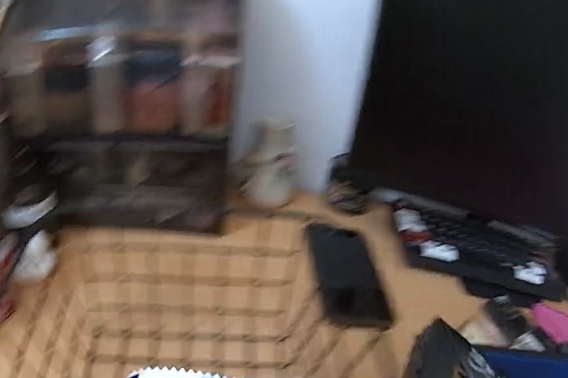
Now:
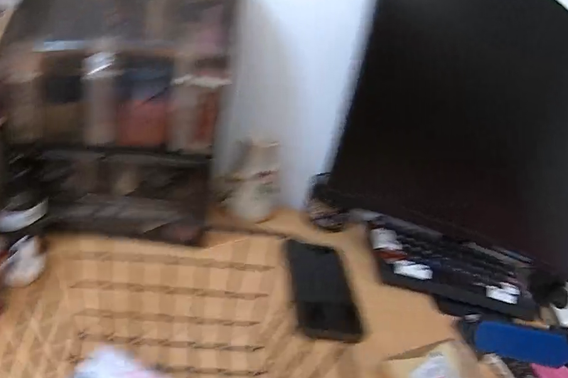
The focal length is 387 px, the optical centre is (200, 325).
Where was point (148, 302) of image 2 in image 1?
[166, 294]
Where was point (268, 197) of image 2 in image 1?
[287, 180]
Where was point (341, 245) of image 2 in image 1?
[365, 228]
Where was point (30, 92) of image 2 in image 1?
[33, 83]
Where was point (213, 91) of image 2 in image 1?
[223, 72]
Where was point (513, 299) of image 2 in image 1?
[539, 279]
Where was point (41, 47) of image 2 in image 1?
[41, 37]
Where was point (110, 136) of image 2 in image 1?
[119, 123]
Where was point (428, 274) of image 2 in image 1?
[454, 255]
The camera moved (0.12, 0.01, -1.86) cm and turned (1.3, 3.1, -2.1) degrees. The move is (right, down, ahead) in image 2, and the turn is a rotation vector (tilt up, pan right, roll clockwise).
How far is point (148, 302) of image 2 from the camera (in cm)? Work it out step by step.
Same point in image 1: (166, 294)
Lens distortion: small
Corrected for the turn = (166, 294) rotated by (-1.3, -3.1, 2.1) degrees = (146, 301)
Parallax in x = 146 - 148 = -2 px, too small to triangulate
Estimated depth: about 38.6 cm
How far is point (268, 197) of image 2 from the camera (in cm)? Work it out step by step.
Same point in image 1: (287, 180)
Lens distortion: too large to triangulate
Estimated depth: about 48.2 cm
